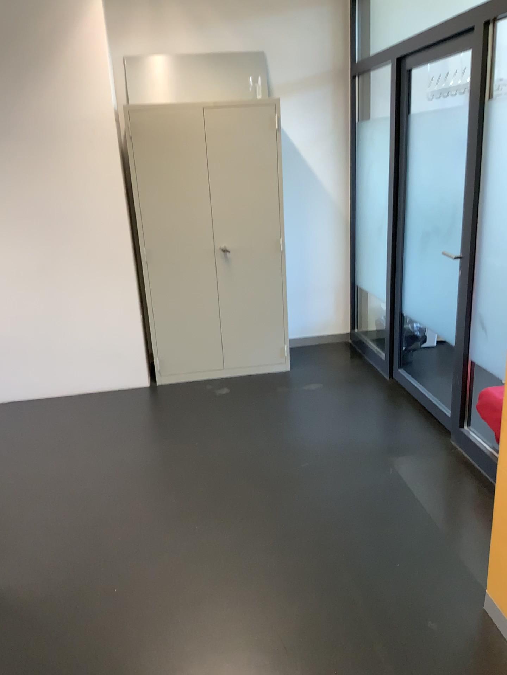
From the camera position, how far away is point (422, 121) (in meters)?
4.09

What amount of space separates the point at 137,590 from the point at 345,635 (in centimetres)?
79

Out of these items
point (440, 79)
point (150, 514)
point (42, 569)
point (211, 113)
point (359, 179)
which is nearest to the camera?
point (42, 569)

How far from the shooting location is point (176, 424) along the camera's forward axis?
347 centimetres

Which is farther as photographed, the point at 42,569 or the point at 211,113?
the point at 211,113

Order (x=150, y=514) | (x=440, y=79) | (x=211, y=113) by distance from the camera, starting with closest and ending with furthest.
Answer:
(x=150, y=514) < (x=440, y=79) < (x=211, y=113)

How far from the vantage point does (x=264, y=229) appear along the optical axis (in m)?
3.89

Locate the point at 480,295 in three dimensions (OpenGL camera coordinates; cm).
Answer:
(113, 17, -278)

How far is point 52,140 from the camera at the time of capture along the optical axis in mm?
3543

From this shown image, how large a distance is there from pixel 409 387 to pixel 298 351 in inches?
46.6

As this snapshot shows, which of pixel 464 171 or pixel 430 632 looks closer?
pixel 430 632

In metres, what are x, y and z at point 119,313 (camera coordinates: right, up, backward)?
(-0.93, 0.11, -3.93)

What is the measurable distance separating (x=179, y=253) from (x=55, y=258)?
32.3 inches

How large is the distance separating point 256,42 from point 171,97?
718 mm

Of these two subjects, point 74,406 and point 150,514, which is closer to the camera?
point 150,514

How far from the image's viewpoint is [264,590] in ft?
6.91

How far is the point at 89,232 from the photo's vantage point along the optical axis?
3.74m

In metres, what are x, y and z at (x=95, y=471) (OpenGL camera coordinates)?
(-0.83, -0.75, -2.98)

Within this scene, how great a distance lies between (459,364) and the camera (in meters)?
2.90

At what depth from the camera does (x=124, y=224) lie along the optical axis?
3783mm

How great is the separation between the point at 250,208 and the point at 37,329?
5.54 feet

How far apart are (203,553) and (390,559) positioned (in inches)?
29.7

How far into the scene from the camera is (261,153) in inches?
147
